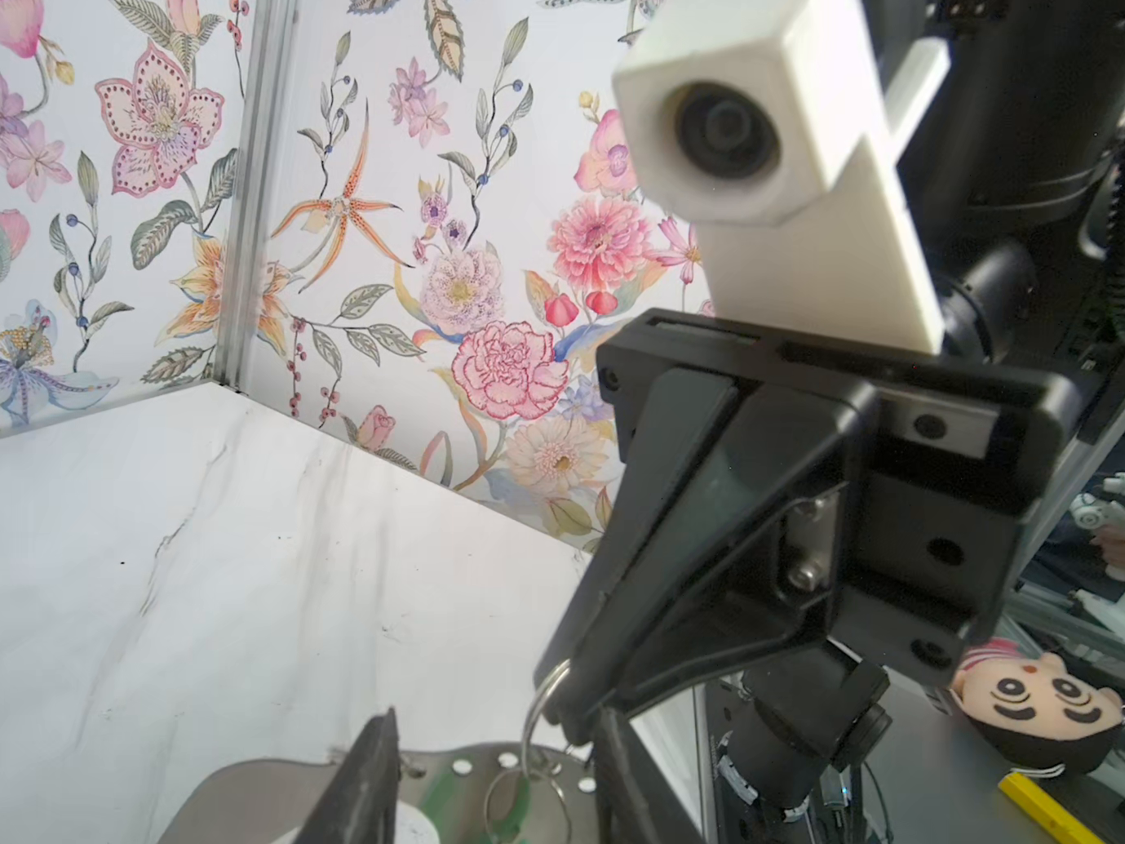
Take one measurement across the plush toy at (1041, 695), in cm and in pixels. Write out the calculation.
Real span ≈ 11.3 cm
Edge pixels: (1004, 755), (1063, 662)
Span in the image = √((1063 - 1004)² + (755 - 662)²) = 110 px
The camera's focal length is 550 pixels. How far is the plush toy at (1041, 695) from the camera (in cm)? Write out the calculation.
Depth = focal length × real span / span in the image = 550 × 11.3 / 110 = 56.5 cm
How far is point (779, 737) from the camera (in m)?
0.401
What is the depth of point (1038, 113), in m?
0.132
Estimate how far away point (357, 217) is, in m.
0.753
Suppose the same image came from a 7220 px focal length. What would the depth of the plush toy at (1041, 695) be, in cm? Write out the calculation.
Depth = focal length × real span / span in the image = 7220 × 11.3 / 110 = 741.7 cm
